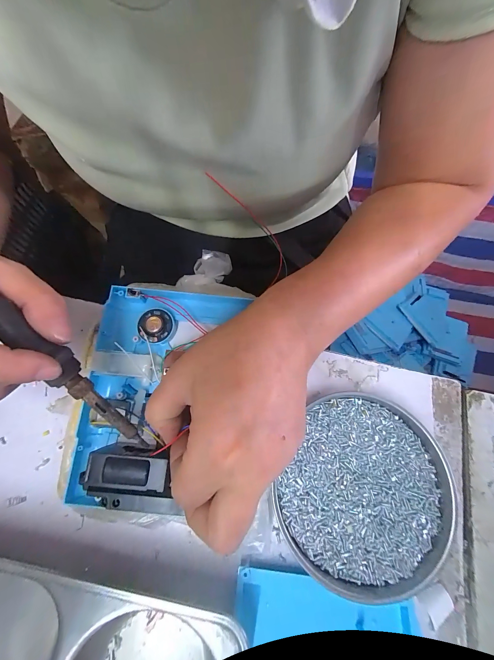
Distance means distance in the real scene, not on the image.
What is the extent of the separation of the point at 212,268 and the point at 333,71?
0.156 metres

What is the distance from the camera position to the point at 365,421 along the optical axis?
0.223 meters

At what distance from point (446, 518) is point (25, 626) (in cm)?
31.9

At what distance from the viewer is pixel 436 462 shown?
8.24 inches

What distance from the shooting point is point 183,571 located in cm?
20.2

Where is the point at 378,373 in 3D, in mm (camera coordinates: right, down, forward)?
(126, 41, 249)

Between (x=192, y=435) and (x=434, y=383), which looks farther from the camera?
(x=434, y=383)

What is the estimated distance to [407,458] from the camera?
0.703 ft

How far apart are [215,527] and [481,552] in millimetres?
219

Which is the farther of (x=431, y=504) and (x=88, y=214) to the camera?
(x=88, y=214)

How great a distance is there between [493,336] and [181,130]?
123.7 cm

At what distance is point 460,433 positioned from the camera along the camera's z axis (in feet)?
0.756

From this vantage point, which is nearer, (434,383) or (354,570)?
(354,570)

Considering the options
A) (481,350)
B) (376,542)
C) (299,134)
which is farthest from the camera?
(481,350)

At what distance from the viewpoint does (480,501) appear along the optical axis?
21.1 cm

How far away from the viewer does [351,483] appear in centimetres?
21.4

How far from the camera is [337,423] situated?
22.5 centimetres

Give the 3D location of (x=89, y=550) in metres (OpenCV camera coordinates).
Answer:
(-0.123, 0.173, 0.204)

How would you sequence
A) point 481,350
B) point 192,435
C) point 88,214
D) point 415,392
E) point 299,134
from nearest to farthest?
point 192,435 < point 299,134 < point 415,392 < point 88,214 < point 481,350

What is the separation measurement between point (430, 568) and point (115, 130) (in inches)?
14.60

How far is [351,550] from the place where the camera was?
196 millimetres

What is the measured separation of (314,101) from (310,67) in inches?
0.67

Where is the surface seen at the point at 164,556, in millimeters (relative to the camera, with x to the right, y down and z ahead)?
(-65, 177, 204)
